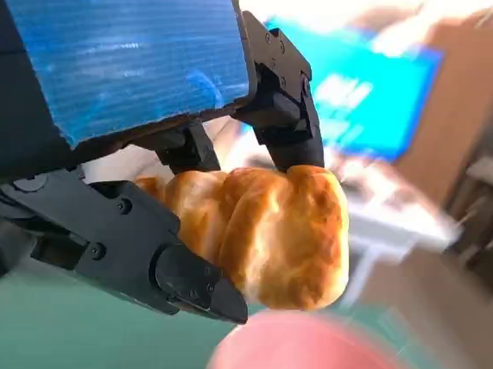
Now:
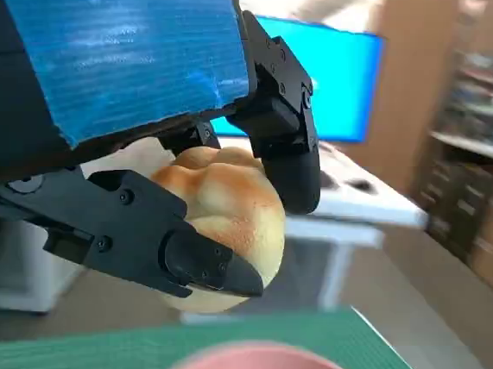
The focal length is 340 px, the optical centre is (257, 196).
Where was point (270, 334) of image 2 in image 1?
hidden
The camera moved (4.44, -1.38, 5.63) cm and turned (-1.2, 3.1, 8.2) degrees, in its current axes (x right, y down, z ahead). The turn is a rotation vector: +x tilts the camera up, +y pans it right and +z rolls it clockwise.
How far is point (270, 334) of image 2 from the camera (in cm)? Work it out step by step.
Same point in image 1: hidden, so can't triangulate
Depth by eye ≈ 46.9 cm
